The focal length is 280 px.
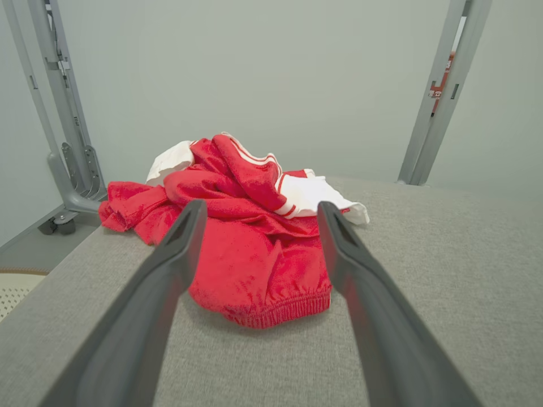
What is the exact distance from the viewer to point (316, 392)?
7.70 inches

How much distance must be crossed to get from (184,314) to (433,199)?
387mm

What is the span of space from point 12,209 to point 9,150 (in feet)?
0.52

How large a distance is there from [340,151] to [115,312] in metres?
0.75

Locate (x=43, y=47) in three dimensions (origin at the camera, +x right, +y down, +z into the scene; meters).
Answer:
(-0.614, -0.424, 0.671)

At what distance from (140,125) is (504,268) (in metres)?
0.87

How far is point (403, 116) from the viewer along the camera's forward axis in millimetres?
694

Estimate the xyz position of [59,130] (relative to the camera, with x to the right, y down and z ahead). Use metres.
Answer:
(-0.636, -0.220, 0.769)

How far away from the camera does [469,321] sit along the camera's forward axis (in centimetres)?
24.5

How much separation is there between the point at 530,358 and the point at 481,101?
632 mm

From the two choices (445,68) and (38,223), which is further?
(38,223)

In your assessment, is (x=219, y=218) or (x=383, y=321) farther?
(x=219, y=218)

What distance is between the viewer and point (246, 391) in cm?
19.3

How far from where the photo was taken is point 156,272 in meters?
0.07

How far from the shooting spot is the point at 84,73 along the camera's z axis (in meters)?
0.74

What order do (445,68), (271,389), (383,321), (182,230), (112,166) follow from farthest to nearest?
1. (112,166)
2. (445,68)
3. (271,389)
4. (182,230)
5. (383,321)

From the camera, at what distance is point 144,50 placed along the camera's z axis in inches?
27.19

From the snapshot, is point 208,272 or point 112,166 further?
point 112,166

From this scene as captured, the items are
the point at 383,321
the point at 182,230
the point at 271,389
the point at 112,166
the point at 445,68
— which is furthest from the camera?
the point at 112,166

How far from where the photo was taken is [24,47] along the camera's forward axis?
0.63m

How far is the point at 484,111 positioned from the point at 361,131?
27.8cm

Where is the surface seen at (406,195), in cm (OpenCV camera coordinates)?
(20.8, -1.3, 43.7)

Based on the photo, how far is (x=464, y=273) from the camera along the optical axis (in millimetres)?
292
